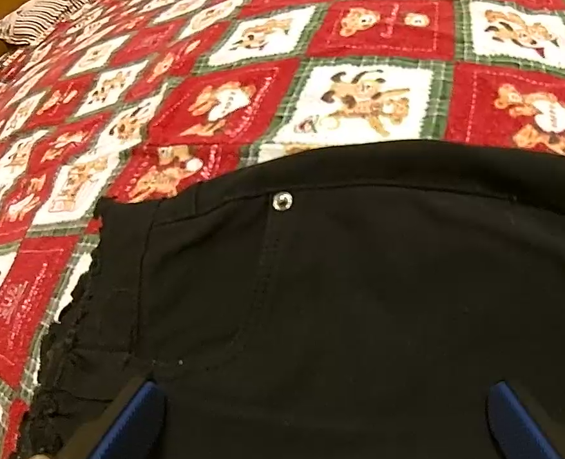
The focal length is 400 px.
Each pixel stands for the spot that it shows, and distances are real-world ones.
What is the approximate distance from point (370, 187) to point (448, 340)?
6.6 cm

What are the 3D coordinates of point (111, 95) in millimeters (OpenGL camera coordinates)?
(-168, 133, -347)

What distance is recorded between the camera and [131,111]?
0.298 metres

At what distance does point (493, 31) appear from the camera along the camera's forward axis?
0.215m

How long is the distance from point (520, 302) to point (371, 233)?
0.185 ft

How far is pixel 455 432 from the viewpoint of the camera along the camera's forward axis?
3.63 inches

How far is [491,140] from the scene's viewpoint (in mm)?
163

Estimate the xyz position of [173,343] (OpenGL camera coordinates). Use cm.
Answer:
(-3.9, -3.9, -13.1)

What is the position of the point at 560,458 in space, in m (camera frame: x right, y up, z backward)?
(0.058, -0.047, -0.057)

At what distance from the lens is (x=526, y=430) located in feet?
0.233

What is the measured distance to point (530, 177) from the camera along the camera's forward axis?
0.130 meters

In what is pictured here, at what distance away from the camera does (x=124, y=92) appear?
0.336 metres

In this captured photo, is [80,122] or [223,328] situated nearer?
[223,328]

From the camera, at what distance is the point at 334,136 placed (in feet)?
0.631

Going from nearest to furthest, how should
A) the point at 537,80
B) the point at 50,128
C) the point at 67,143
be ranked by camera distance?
the point at 537,80 → the point at 67,143 → the point at 50,128

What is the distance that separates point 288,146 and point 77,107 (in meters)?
0.295

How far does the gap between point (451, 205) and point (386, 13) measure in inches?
7.78

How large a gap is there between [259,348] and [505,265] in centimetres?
8.4

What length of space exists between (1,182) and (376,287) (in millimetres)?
402

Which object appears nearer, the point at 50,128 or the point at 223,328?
the point at 223,328

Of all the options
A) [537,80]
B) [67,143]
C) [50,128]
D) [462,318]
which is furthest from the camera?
[50,128]

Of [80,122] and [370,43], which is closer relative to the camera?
[370,43]

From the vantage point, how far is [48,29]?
2.956 ft
